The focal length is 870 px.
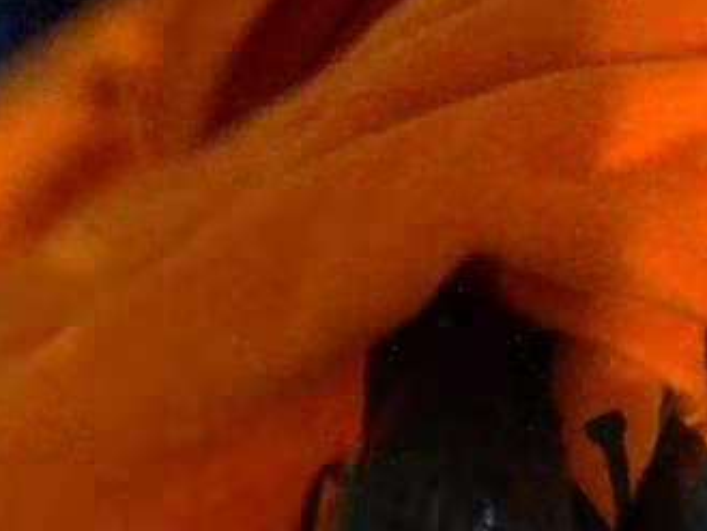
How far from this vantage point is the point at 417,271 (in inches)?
2.82

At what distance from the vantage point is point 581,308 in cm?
6.8

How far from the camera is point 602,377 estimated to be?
68mm

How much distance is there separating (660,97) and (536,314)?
20mm

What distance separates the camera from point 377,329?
7.4 centimetres

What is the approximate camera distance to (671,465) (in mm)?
65

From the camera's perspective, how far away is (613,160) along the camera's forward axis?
0.225 feet

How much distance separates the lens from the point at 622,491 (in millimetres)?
65

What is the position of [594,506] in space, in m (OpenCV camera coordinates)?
(0.019, 0.019, 0.065)

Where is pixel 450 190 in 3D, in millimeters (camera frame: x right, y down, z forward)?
(8, -6, 71)

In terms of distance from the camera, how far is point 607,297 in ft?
0.223

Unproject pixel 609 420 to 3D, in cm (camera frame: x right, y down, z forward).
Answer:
(2.0, 1.2, 6.7)

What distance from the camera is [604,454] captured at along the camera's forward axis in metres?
0.066
